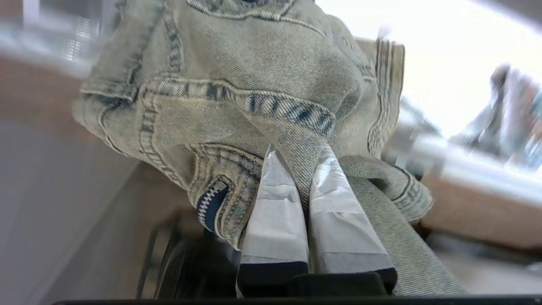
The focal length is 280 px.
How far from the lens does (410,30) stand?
0.505 m

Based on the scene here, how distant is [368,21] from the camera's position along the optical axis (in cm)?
48.9

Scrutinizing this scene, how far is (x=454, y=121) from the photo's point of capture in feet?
1.785

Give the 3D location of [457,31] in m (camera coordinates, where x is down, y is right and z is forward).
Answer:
(-0.239, 0.352, 0.519)

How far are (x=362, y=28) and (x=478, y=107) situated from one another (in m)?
0.280

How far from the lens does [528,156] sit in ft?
1.580

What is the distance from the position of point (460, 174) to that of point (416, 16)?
0.297 metres

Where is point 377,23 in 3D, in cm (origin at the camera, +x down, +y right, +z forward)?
(-24.0, 19.0, 49.3)

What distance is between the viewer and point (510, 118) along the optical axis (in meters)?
0.495

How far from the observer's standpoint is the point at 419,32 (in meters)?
0.509

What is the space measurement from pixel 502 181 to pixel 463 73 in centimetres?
21.1

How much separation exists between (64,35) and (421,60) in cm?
53.9

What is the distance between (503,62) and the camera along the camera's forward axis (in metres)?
0.558

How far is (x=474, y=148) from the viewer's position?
56.0 centimetres

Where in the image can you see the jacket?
(236, 84)
